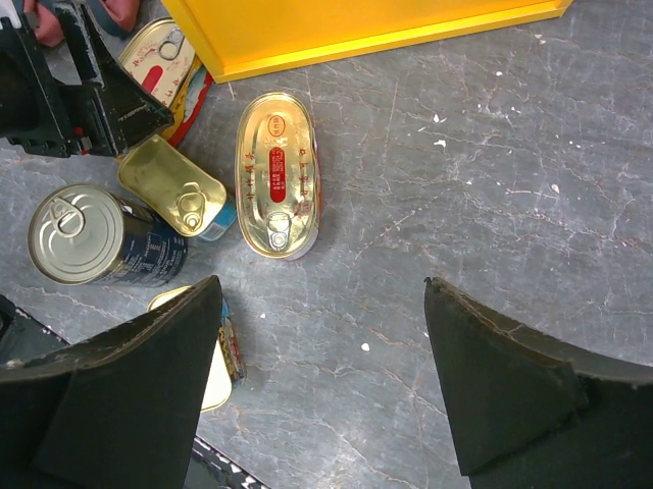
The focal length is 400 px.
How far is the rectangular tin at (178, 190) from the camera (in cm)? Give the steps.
Physical span ≈ 5.2 cm
Edges: (159, 213), (198, 167)
Apparent span = √((198 - 159)² + (213 - 167)²) = 60 px
Distance from the camera = focal length × physical span / apparent span = 400 × 5.2 / 60 = 34.7 cm
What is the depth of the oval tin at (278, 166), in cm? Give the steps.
Physical span ≈ 14.7 cm
Edges: (278, 93), (278, 258)
Apparent span = 258 - 93 = 165 px
Distance from the camera = focal length × physical span / apparent span = 400 × 14.7 / 165 = 35.6 cm
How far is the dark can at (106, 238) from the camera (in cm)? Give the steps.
Physical span ≈ 6.7 cm
Edges: (106, 283), (108, 191)
Apparent span = √((108 - 106)² + (283 - 191)²) = 92 px
Distance from the camera = focal length × physical span / apparent span = 400 × 6.7 / 92 = 29.1 cm
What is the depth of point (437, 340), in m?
0.133
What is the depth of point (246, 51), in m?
0.375
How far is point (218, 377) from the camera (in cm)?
31.6
